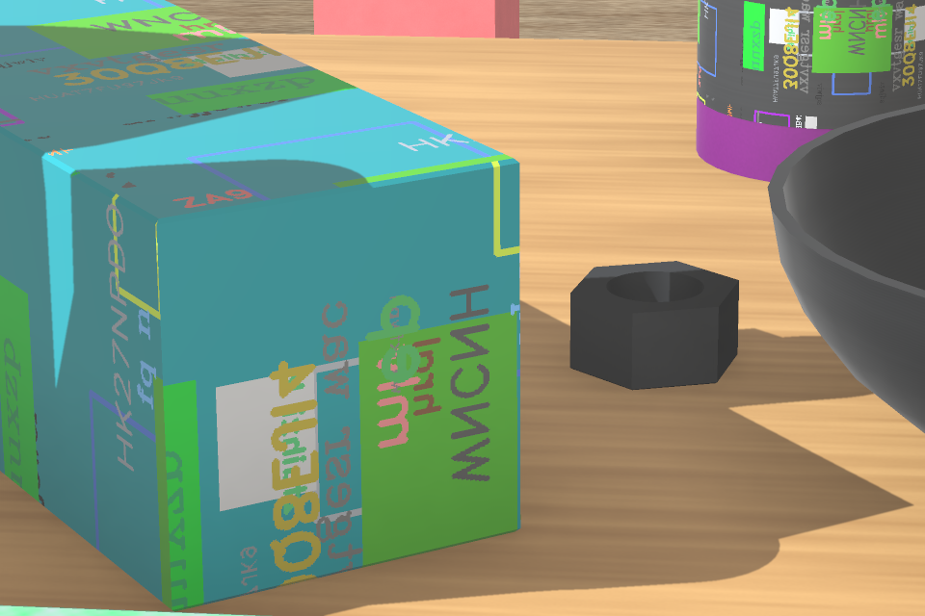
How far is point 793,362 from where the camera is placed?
68.6cm

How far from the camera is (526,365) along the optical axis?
0.686 meters

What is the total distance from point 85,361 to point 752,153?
279 mm

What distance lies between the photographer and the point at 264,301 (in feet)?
1.825

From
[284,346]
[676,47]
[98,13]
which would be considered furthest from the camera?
[676,47]

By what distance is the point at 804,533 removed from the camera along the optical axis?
0.597 meters

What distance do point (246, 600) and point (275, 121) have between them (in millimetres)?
92

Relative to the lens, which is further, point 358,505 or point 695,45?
point 695,45

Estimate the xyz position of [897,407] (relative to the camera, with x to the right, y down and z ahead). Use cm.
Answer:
(8.1, 1.9, 59.9)

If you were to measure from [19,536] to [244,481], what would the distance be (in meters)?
0.057

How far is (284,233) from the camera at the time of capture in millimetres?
554

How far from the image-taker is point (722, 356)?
2.217ft

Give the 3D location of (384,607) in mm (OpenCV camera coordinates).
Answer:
(-14, 53, 566)

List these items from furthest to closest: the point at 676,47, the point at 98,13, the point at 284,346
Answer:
the point at 676,47
the point at 98,13
the point at 284,346

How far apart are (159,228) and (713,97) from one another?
30.6cm

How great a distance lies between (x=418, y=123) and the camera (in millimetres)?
598

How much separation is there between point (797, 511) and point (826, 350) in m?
0.092

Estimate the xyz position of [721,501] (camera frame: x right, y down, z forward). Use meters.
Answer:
(0.049, 0.037, 0.612)

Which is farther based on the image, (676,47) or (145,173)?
(676,47)

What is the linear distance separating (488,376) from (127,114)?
0.283 feet

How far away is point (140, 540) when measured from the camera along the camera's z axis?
1.874 ft

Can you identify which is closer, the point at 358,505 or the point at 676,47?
the point at 358,505

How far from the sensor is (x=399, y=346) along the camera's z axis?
1.880 ft
